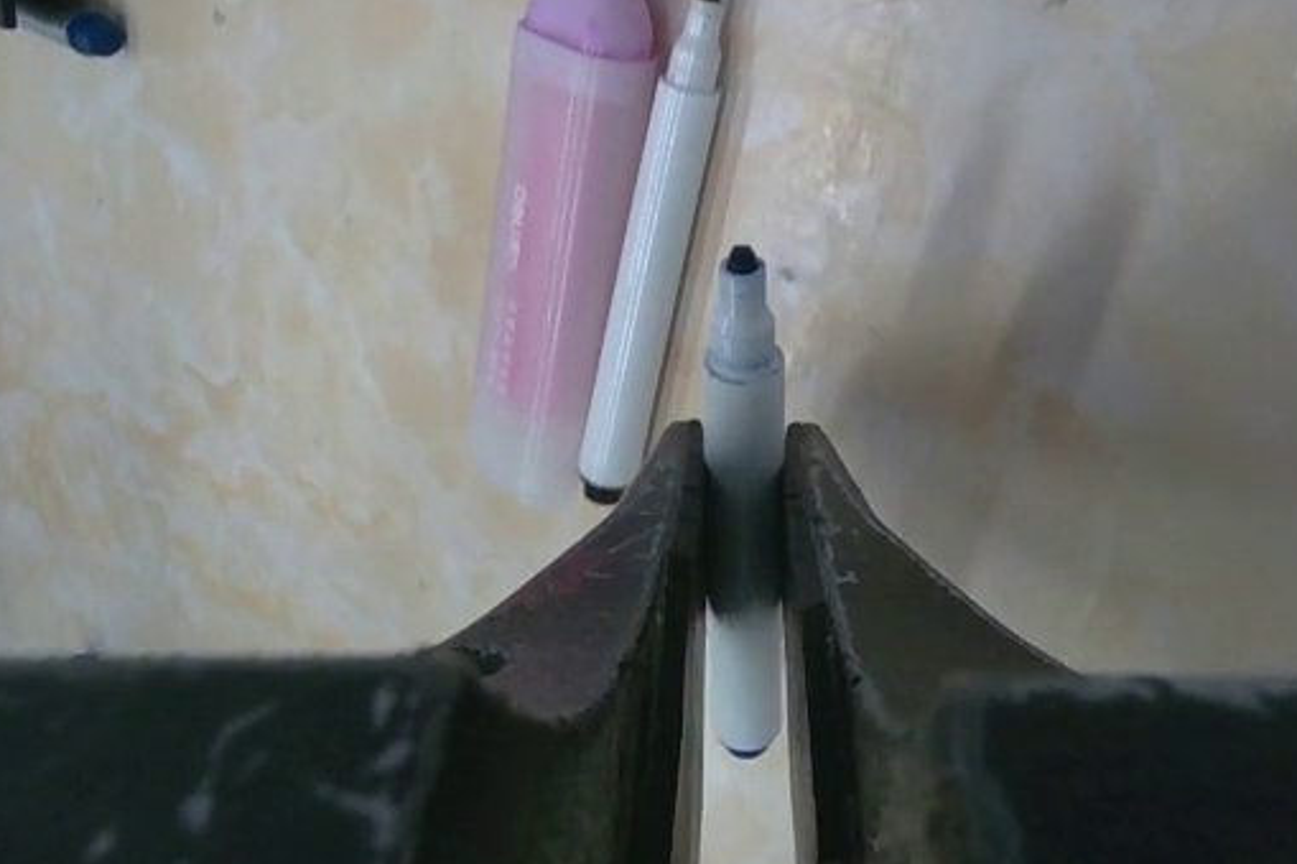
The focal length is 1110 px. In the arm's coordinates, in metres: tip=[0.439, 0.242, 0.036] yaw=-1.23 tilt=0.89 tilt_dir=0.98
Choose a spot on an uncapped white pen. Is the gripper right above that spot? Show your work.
Uncapped white pen: pixel (740, 360)
Going straight down, the gripper lands at: (814, 413)
Offset right in the image ≈ 0.014 m (as if seen from straight overhead; perspective puts the point's pixel left of the landing spot)
Offset up in the image ≈ 0.017 m
Image right, in the arm's axes = (cos(yaw), sin(yaw)) = (cos(-1.23), sin(-1.23)) = (0.334, -0.942)
Image up, in the arm's axes = (-sin(yaw), cos(yaw)) = (0.942, 0.334)
Move = offset right · image right + offset up · image up = 0.014 · (0.334, -0.942) + 0.017 · (0.942, 0.334) = (0.021, -0.008) m
New position = tip + move = (0.439, 0.242) + (0.021, -0.008) = (0.460, 0.234) m
Distance to move = √(0.021² + (-0.008)²) = 0.022 m
Lined up (within 0.02 m)? 0.022 ≥ 0.02, so no
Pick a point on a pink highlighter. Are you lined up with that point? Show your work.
Pink highlighter: pixel (554, 233)
Going straight down, the gripper lands at: (814, 413)
Offset right in the image ≈ -0.038 m
Offset up in the image ≈ 0.025 m
Image right, in the arm's axes = (cos(yaw), sin(yaw)) = (cos(-1.23), sin(-1.23)) = (0.334, -0.942)
Image up, in the arm's axes = (-sin(yaw), cos(yaw)) = (0.942, 0.334)
Move = offset right · image right + offset up · image up = -0.038 · (0.334, -0.942) + 0.025 · (0.942, 0.334) = (0.011, 0.044) m
New position = tip + move = (0.439, 0.242) + (0.011, 0.044) = (0.450, 0.286) m
Distance to move = √(0.011² + 0.044²) = 0.045 m
Lined up (within 0.02 m)? 0.045 ≥ 0.02, so no
